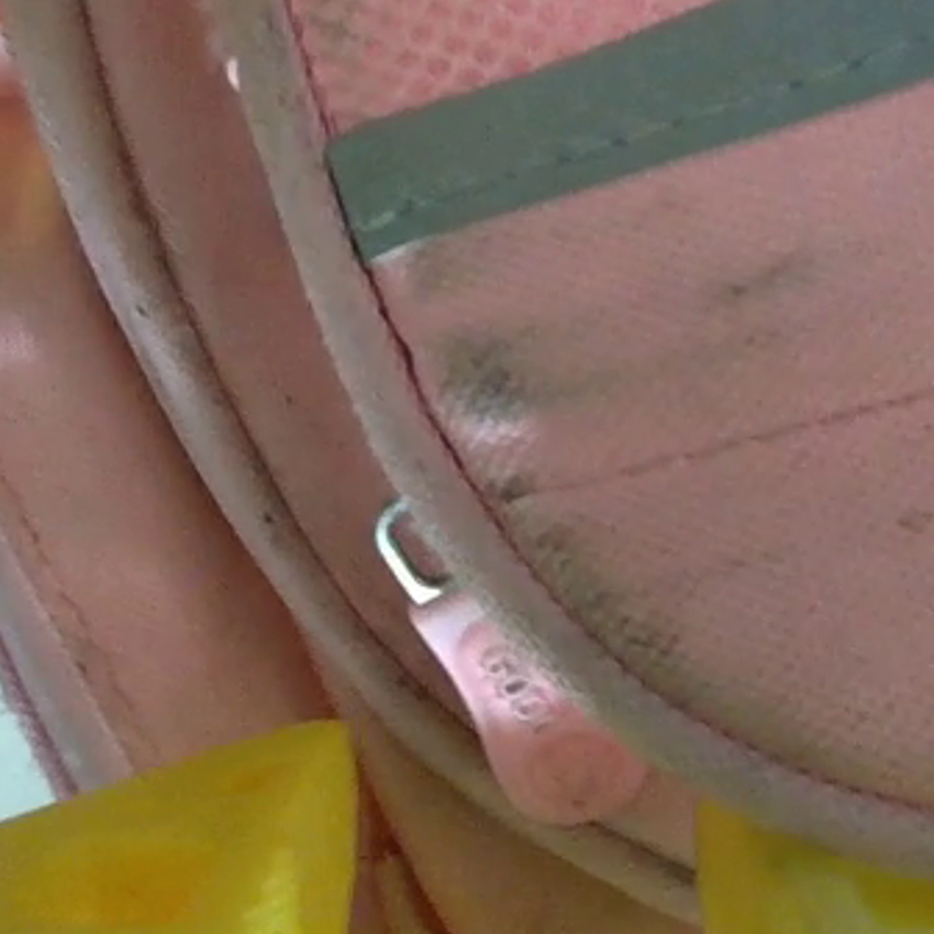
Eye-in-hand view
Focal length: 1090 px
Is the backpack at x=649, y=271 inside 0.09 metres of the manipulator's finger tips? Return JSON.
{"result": true}
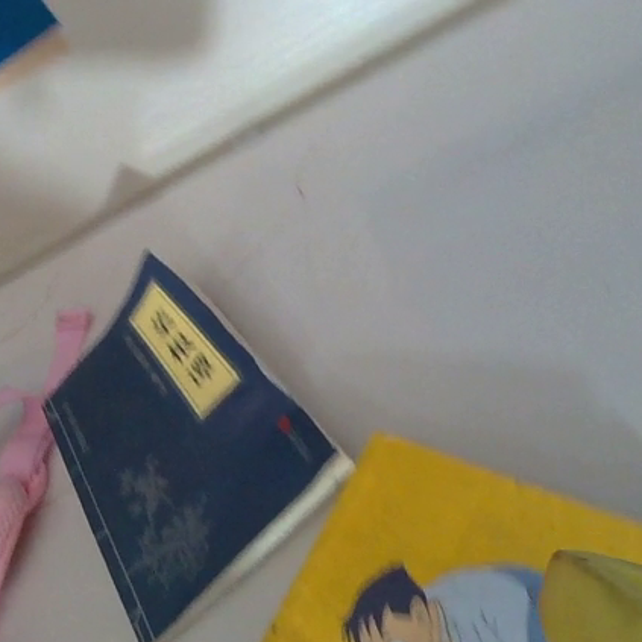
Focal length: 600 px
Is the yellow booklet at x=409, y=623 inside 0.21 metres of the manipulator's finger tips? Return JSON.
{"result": true}
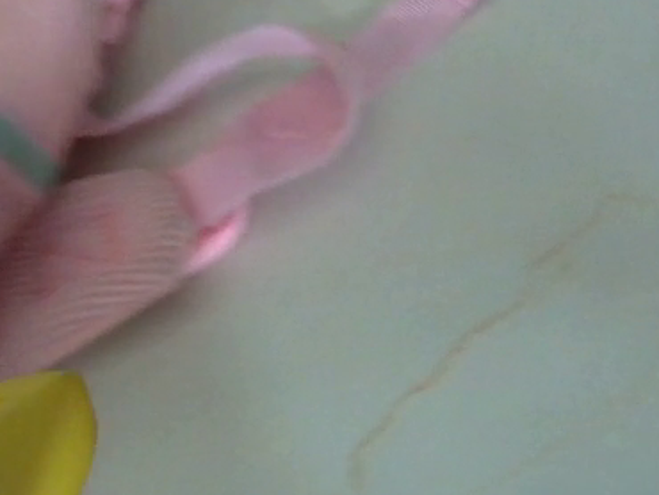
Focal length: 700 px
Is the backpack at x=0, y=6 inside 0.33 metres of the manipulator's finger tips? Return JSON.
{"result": true}
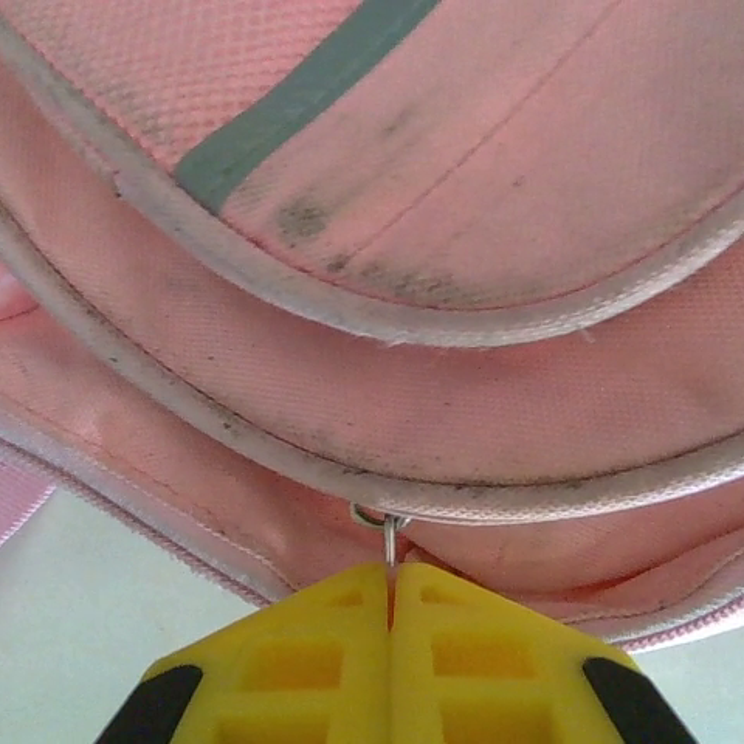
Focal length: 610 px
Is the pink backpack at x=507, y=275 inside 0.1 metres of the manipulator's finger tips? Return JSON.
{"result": true}
